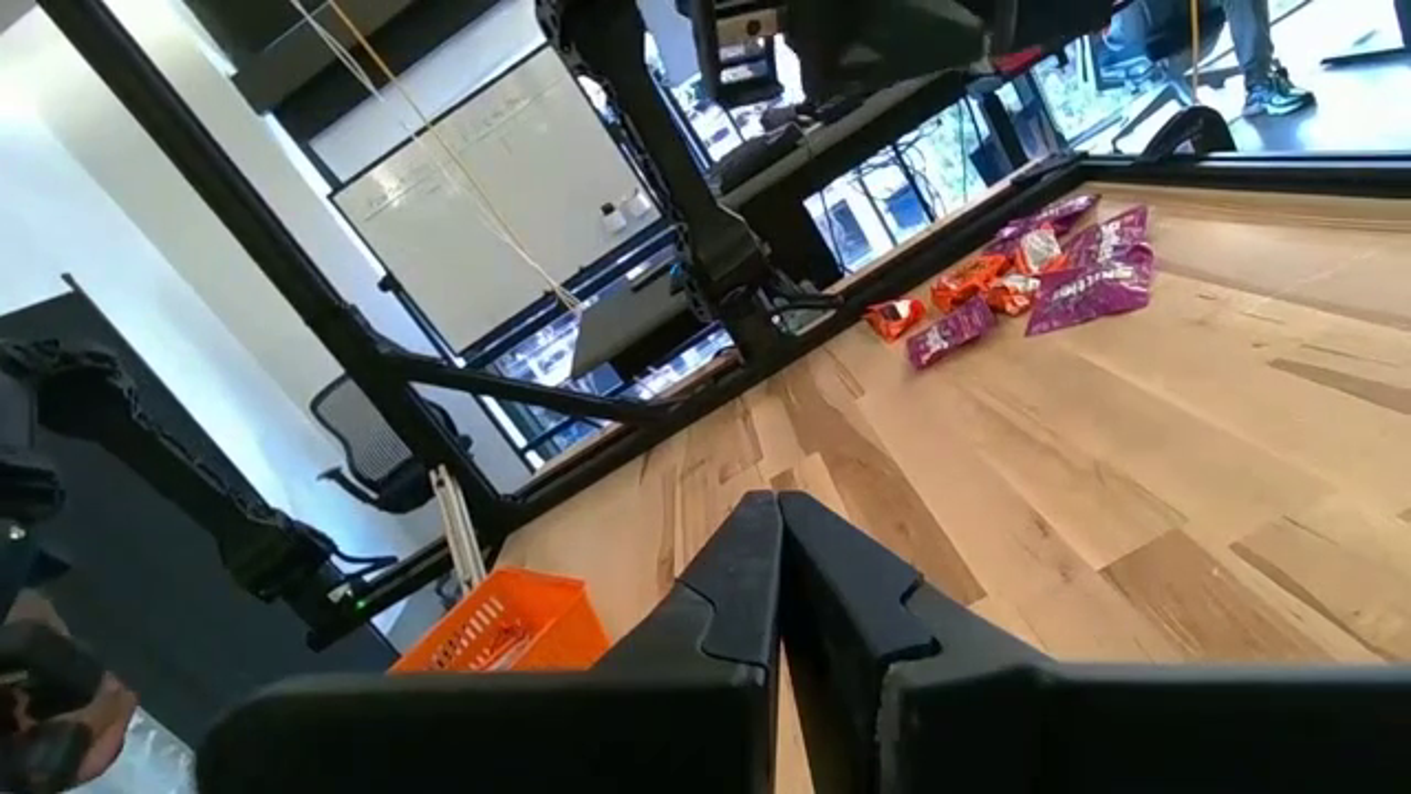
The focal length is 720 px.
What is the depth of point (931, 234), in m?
0.781
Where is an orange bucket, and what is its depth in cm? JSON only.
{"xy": [545, 636], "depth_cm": 42.3}
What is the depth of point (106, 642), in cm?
198.3
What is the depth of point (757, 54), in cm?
28.5
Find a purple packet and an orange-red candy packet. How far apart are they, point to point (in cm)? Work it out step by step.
Purple packet: pixel (962, 327), depth ~ 58.0 cm
Orange-red candy packet: pixel (962, 283), depth ~ 64.6 cm
Offset in the image plane ~ 5.2 cm
Depth offset = 64.6 - 58.0 = 6.6 cm
Total distance = sqrt(offset in the image plane**2 + depth offset**2) = sqrt(5.2**2 + 6.6**2) = 8.4 cm
